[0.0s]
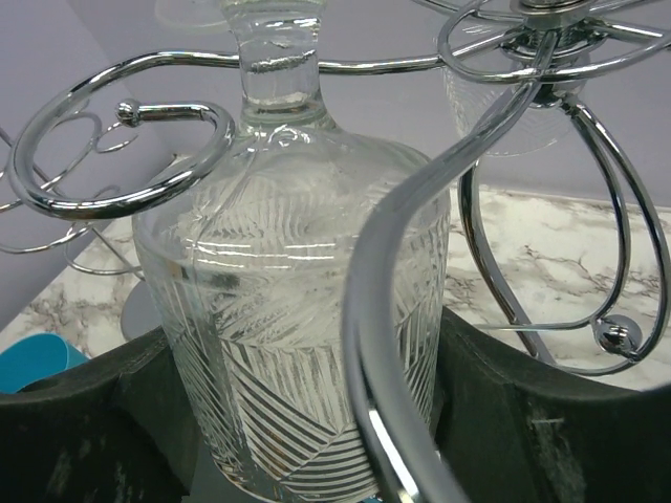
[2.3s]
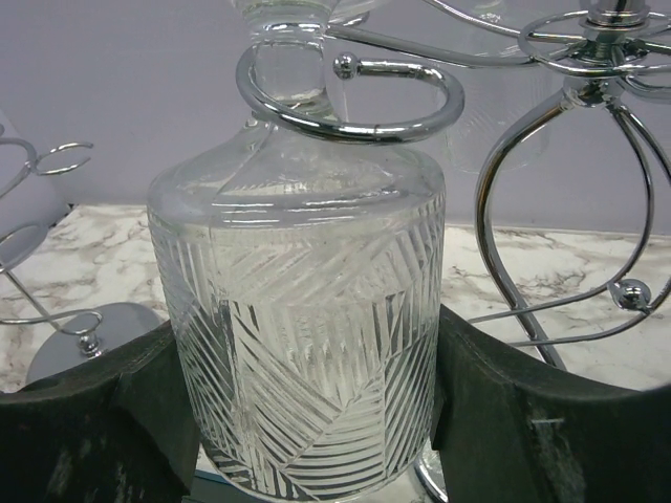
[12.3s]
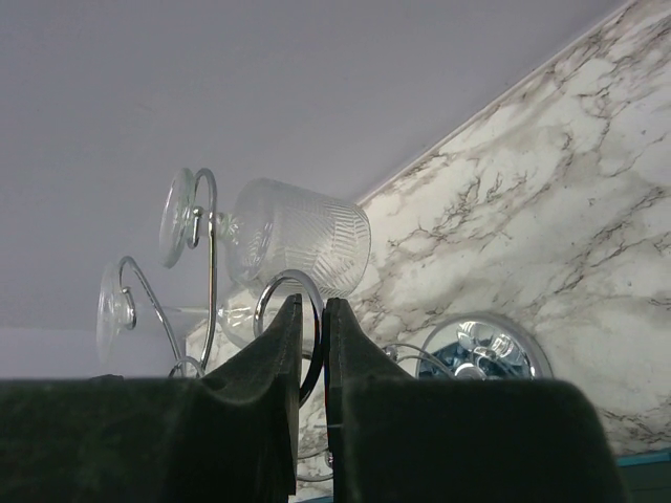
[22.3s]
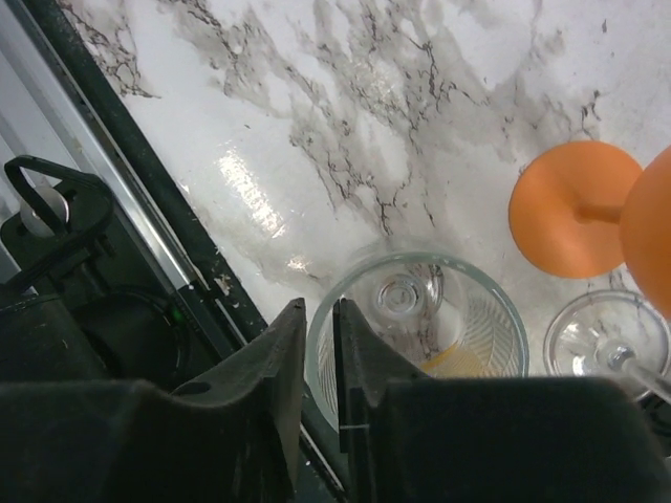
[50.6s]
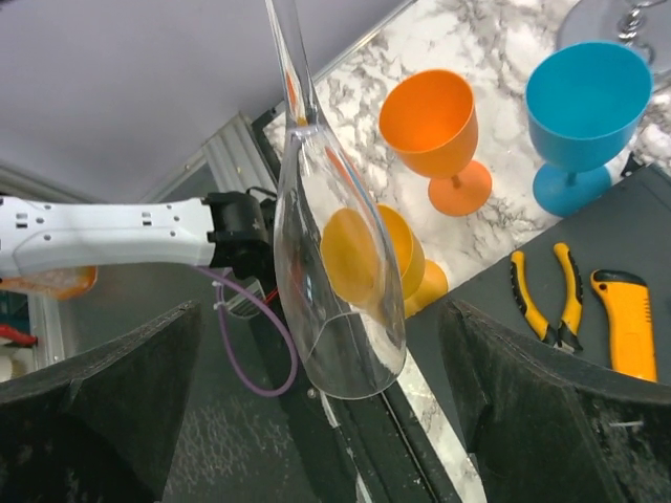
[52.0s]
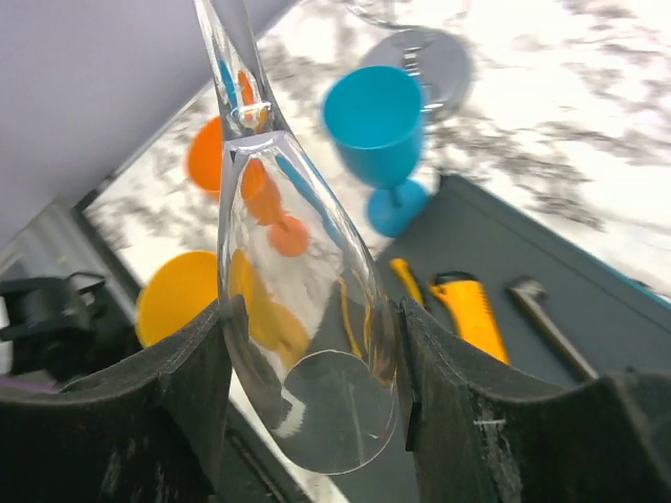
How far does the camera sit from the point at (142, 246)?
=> 54.8 cm
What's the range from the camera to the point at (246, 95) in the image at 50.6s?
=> 68.2 cm
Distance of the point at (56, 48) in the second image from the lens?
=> 54.9 cm
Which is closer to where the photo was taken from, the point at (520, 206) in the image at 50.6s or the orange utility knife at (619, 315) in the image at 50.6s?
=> The orange utility knife at (619, 315) in the image at 50.6s
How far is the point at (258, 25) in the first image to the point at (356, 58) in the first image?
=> 45.2 cm
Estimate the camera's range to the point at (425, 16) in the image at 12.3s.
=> 39.6 cm
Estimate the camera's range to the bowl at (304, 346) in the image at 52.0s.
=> 13.4 cm
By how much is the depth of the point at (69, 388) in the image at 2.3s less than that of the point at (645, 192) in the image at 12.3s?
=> 28.7 cm
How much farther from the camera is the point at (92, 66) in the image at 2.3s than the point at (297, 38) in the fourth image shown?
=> 33.3 cm
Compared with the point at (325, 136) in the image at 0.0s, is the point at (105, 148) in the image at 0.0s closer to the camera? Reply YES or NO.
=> NO
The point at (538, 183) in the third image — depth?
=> 43.4 cm
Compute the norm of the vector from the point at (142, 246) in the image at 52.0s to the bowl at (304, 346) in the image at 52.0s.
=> 48.6 cm
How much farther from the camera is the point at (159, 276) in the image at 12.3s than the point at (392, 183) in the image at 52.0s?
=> 40.4 cm
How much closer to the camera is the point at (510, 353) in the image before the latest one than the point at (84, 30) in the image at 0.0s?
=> 57.2 cm
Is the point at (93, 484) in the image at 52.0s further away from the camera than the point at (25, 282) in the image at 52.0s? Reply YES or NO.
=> NO
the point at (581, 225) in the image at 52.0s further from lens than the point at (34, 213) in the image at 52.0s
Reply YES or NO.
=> NO
